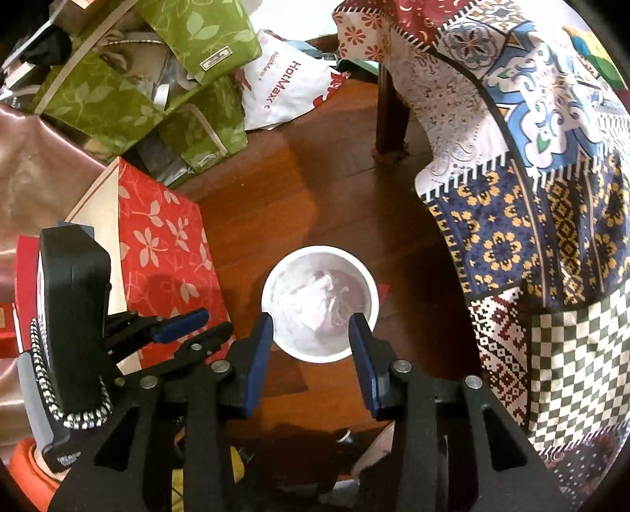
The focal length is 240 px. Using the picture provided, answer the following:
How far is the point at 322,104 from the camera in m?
0.645

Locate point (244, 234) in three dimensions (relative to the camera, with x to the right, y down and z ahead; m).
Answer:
(-0.166, -0.069, 0.623)

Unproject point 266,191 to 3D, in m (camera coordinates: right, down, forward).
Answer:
(-0.111, -0.187, 0.630)

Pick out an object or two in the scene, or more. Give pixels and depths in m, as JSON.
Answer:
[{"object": "cup", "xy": [366, 276], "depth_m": 0.356}]

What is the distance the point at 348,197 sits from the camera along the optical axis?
583 mm

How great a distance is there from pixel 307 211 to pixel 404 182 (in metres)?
0.262

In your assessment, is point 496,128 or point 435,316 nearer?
point 496,128

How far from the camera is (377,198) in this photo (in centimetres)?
56.7

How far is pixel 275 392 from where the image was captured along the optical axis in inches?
21.38

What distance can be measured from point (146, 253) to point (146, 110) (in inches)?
11.23

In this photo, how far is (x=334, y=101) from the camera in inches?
25.17

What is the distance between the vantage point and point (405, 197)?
0.554 metres

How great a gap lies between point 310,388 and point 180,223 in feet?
1.654

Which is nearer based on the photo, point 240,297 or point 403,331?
point 403,331

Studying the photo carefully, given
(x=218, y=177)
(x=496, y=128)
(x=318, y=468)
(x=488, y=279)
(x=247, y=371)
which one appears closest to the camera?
(x=247, y=371)

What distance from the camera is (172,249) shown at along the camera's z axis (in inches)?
18.07

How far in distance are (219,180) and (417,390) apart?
73.2 cm

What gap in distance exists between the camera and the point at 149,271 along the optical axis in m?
0.368
